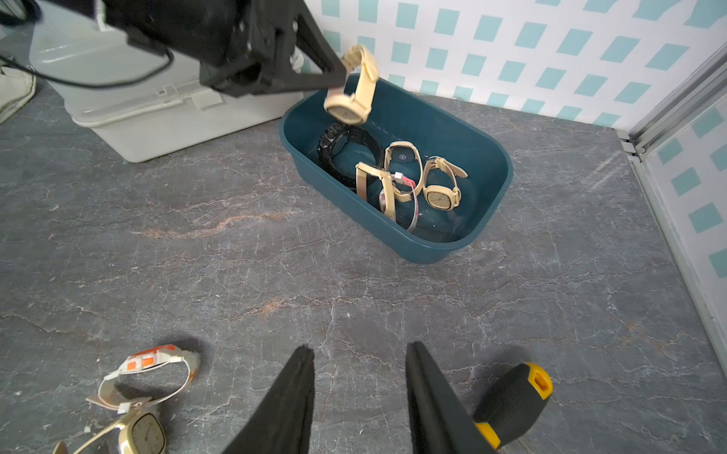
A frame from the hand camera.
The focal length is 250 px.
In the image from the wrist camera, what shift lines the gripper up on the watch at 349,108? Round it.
Pointing the fingers straight at the watch at 349,108 calls for a shift of 1 centimeter left and 7 centimeters up.
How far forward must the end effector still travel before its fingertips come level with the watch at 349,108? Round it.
Depth-wise, along the approach, the watch at 349,108 lies in front of the fingers by 17 centimeters.
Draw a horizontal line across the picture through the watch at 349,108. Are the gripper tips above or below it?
The gripper tips appear below the watch at 349,108 in the picture.
